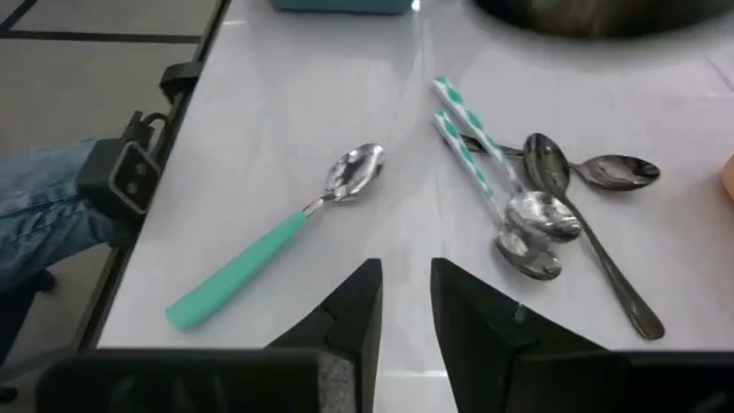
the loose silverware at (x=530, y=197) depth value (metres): 0.28
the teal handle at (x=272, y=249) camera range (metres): 0.26
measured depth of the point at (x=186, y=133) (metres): 0.33
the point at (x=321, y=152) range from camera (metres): 0.32
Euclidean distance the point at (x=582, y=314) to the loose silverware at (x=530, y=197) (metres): 0.09
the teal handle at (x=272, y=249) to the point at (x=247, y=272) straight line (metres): 0.02
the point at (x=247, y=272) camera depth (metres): 0.25
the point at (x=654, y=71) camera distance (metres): 0.38
